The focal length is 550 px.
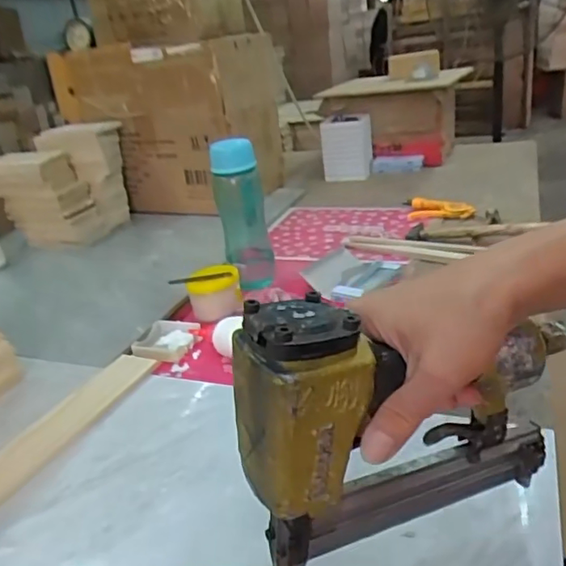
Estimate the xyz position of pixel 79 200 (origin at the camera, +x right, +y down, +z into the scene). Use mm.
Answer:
(-412, -166, 1116)

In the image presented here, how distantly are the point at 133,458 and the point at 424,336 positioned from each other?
1.189 feet

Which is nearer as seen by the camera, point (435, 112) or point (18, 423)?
point (18, 423)

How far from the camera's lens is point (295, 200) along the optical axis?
1330mm

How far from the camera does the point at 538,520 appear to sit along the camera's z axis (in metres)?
0.41

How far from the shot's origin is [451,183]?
4.371 ft

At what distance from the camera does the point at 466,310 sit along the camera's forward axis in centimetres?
28.4

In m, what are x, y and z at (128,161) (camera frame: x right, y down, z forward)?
(-0.351, -0.276, 1.249)

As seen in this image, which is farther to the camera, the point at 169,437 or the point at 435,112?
the point at 435,112

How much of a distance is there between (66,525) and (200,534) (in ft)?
0.38

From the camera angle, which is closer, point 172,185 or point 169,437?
point 169,437

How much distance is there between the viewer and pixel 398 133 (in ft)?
4.62

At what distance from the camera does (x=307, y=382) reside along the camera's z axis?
0.822ft

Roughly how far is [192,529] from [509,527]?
24.7 cm

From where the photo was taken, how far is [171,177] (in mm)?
1235

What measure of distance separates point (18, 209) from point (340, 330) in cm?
105.7

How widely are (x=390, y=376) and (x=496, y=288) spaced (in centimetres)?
7.2

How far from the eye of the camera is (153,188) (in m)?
1.27

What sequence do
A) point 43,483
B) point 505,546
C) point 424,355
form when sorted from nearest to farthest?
point 424,355 → point 505,546 → point 43,483

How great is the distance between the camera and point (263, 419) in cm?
26.2

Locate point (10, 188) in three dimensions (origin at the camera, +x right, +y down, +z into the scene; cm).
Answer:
(-55.1, -19.0, 111.3)

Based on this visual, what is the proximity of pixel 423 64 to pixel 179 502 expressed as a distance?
1.33m

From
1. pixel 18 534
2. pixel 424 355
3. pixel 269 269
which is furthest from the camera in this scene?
pixel 269 269
